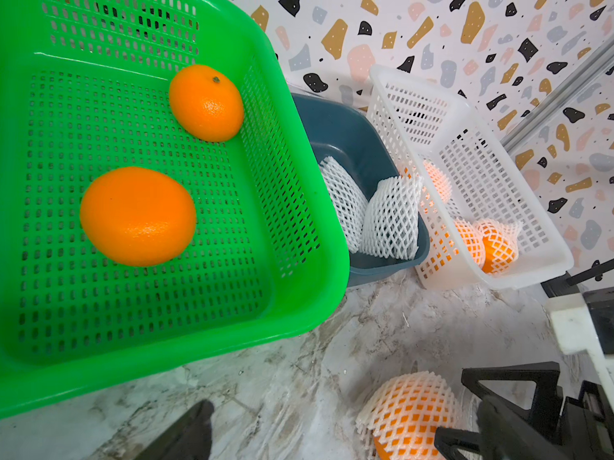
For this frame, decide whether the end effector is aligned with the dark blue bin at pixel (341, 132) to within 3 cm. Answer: No
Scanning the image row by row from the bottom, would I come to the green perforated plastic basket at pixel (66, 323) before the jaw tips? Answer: No
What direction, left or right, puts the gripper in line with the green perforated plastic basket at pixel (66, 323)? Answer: Left
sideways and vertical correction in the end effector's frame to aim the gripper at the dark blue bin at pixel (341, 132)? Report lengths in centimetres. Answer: 0.3 cm left, then 5.6 cm up
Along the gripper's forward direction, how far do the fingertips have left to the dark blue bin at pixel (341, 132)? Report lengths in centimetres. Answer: 37.8 cm
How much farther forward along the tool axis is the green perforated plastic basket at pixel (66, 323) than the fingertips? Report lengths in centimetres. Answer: 9.5 cm
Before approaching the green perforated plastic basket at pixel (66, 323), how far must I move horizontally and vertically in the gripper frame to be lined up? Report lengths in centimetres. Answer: 19.9 cm left, then 4.1 cm down
